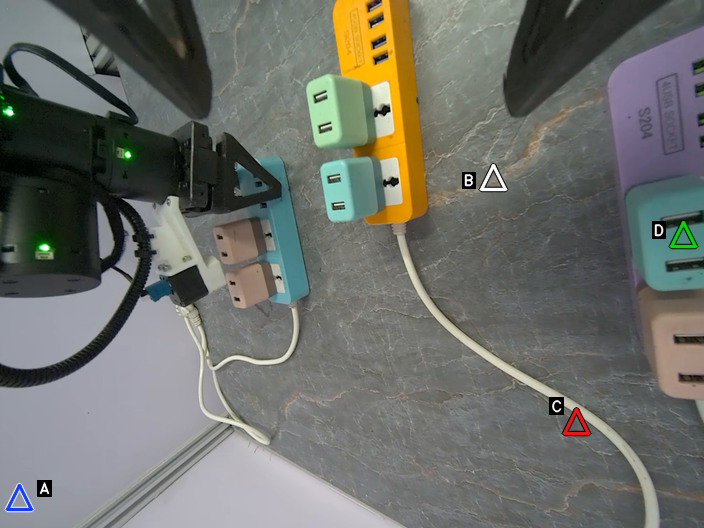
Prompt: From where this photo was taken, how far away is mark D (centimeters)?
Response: 11.5 cm

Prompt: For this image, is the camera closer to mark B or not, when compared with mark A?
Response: yes

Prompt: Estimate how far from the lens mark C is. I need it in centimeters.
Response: 23.1 cm

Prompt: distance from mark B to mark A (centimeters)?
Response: 80.9 cm

